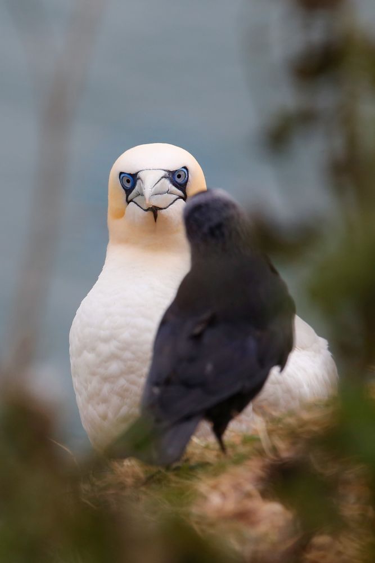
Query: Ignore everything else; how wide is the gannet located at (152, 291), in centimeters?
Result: 29.6 centimeters
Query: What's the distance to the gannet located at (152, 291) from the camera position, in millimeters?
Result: 1873 millimeters
